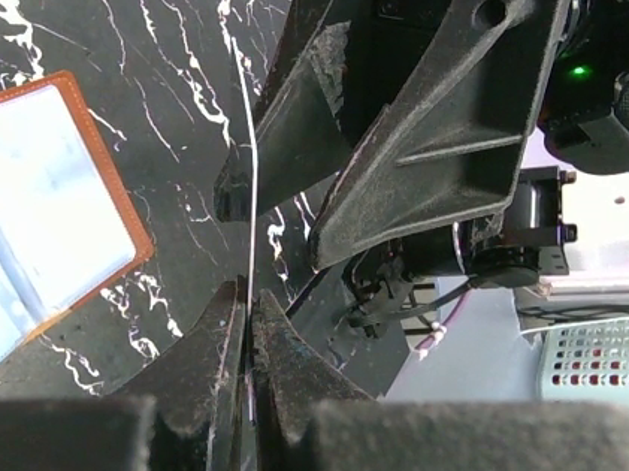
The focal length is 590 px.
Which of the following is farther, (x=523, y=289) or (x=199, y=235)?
(x=523, y=289)

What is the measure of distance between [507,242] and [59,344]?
1.071ft

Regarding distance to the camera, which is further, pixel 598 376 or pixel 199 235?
pixel 598 376

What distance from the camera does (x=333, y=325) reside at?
0.454 meters

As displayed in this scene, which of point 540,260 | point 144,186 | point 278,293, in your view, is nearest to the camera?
point 144,186

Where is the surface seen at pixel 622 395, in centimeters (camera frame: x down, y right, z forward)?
(19.6, 37.6, 75.8)

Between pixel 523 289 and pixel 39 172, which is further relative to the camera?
pixel 523 289

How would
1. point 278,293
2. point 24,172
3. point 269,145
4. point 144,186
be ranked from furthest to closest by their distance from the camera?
1. point 278,293
2. point 144,186
3. point 24,172
4. point 269,145

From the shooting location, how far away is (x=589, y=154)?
0.289 m

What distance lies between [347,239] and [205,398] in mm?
87

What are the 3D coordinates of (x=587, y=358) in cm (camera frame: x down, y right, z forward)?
(16.2, 36.0, 81.4)

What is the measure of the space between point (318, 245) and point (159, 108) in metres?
0.213

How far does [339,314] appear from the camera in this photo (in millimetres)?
461

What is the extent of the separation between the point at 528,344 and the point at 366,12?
72.7 centimetres

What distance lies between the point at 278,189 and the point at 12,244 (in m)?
0.131

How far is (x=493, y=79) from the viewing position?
17.9 cm

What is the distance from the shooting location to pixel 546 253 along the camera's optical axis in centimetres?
44.7

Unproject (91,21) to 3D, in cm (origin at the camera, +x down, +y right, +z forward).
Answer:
(-11.4, -11.8, 29.8)

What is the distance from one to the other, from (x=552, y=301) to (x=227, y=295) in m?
0.754

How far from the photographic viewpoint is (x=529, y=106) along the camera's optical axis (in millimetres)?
177

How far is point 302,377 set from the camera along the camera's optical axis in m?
0.088

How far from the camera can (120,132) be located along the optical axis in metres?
0.306

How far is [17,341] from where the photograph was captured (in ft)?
0.772
